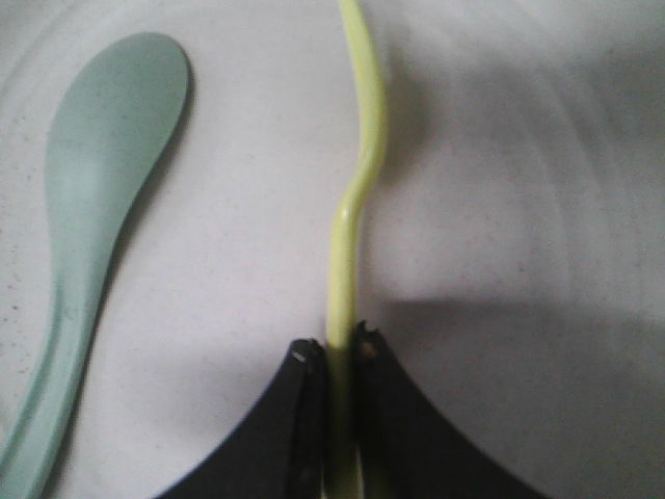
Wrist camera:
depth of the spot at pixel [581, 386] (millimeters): 122
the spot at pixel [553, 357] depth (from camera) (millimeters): 125
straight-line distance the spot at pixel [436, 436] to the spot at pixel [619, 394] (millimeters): 70
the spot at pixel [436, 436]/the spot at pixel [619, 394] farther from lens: spot at pixel [619, 394]
